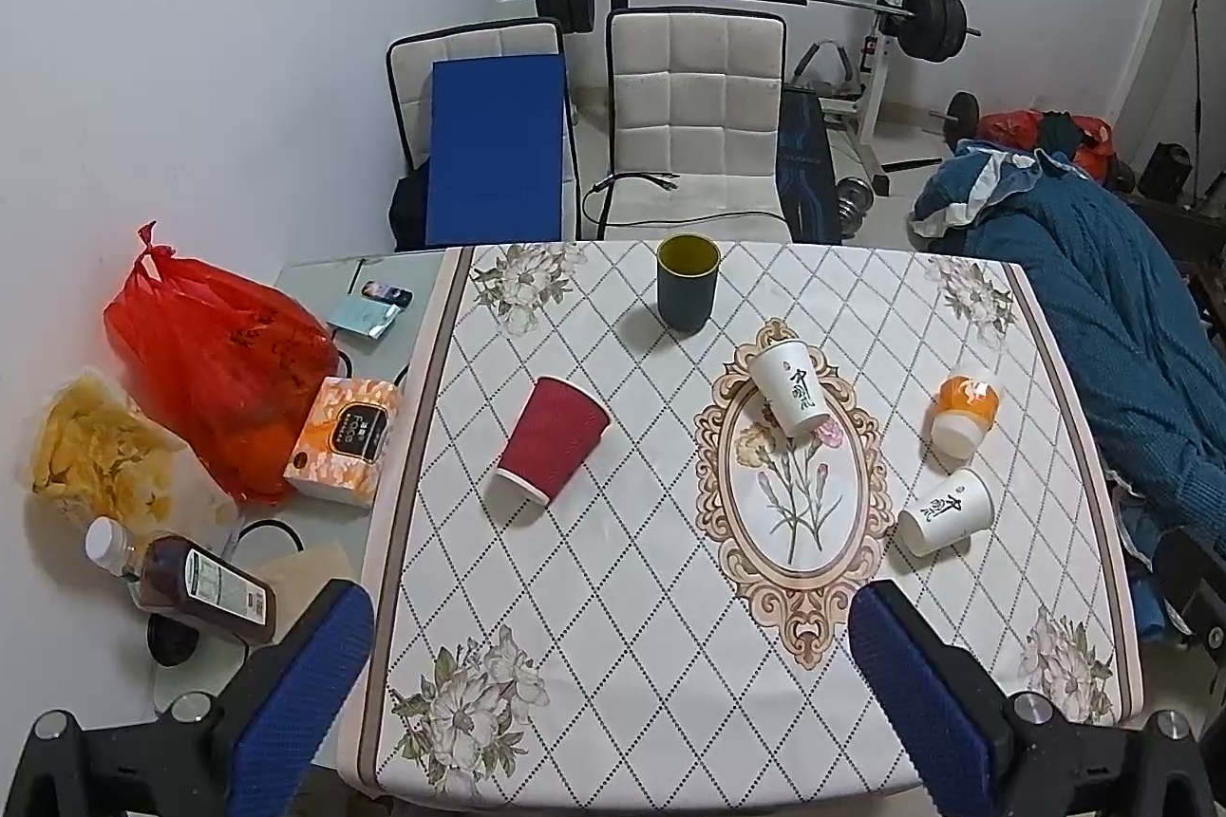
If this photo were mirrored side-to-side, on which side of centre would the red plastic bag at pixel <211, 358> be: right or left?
right
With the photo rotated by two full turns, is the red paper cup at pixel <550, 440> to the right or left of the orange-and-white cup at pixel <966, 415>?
left
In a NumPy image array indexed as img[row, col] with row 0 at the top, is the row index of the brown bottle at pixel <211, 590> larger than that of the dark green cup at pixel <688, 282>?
yes
